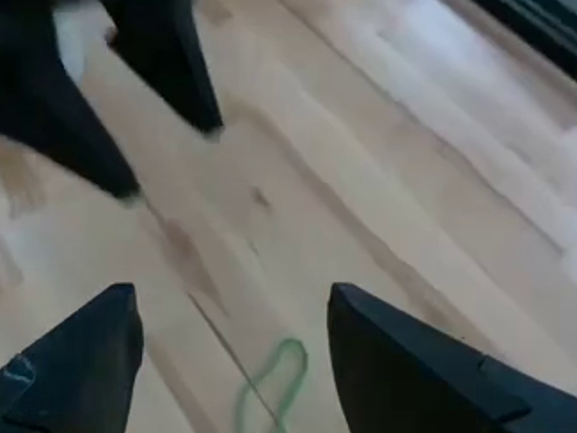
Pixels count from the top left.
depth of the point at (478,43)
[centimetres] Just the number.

52.3

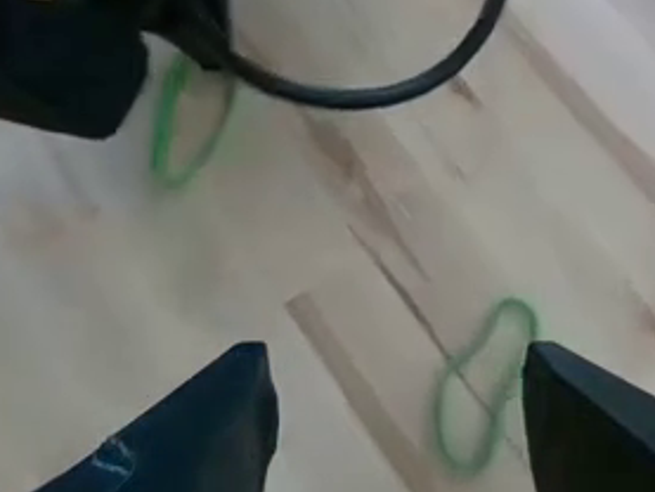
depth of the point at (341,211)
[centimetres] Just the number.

34.5

